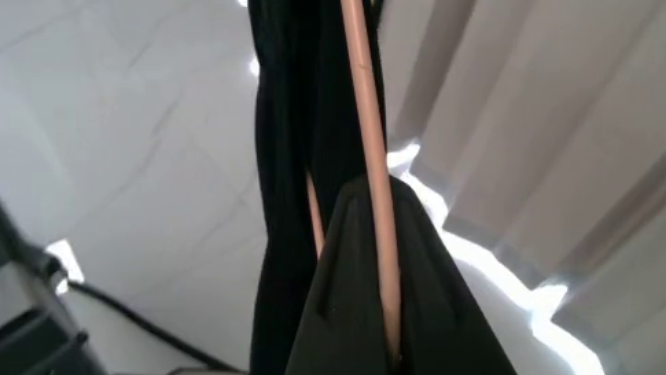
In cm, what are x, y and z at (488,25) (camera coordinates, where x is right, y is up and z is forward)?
(35.0, 36.5, 100.9)

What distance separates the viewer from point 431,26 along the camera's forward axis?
1.140 metres

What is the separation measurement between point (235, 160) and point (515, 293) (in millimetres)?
921

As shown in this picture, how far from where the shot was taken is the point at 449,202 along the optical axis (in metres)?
1.284

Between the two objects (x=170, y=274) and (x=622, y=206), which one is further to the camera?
(x=170, y=274)

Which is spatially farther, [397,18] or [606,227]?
[397,18]

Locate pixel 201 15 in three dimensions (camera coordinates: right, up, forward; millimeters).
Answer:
(-538, 700, 1835)

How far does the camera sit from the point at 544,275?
44.54 inches

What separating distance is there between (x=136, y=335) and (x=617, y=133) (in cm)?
113.9

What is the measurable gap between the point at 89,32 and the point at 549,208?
1.727 m

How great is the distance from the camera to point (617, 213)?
3.033 feet

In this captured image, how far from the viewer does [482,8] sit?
39.56 inches

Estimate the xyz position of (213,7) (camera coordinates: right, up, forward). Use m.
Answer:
(-0.497, 0.748, 1.871)

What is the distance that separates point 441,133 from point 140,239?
0.884 meters

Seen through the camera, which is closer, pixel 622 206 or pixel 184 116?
pixel 622 206

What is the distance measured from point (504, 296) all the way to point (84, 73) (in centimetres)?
157.2

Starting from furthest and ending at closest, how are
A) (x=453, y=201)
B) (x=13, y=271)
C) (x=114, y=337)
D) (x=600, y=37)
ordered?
(x=453, y=201), (x=114, y=337), (x=600, y=37), (x=13, y=271)

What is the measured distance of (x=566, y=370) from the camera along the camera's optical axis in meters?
1.096

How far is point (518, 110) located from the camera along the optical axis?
3.323ft

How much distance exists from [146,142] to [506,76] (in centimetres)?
108.1

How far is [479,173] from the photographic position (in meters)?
1.164

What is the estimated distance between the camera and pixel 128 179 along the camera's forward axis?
1337 mm

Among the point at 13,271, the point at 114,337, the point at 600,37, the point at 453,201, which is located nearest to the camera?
the point at 13,271
